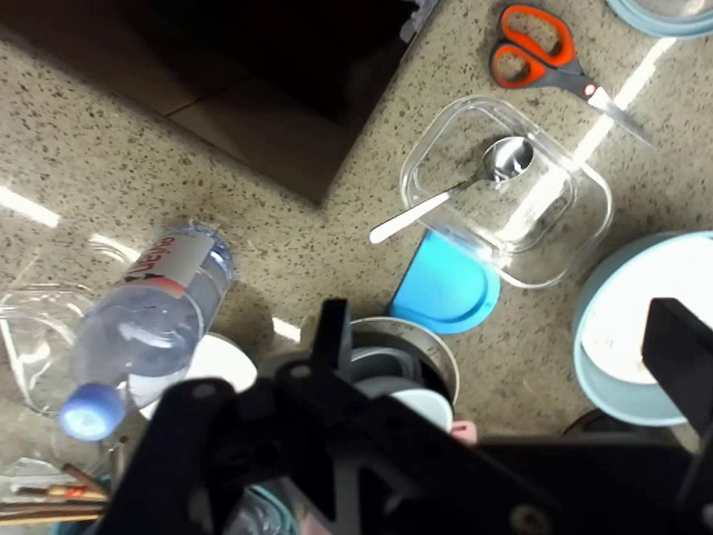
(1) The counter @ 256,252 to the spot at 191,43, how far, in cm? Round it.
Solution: 70 cm
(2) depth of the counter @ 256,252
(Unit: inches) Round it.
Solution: 22 in
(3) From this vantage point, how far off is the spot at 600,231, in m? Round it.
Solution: 0.54 m
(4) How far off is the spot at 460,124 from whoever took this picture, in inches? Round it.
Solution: 20 in
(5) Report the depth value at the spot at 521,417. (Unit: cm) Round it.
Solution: 65 cm
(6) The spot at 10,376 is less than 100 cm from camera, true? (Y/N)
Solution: Y
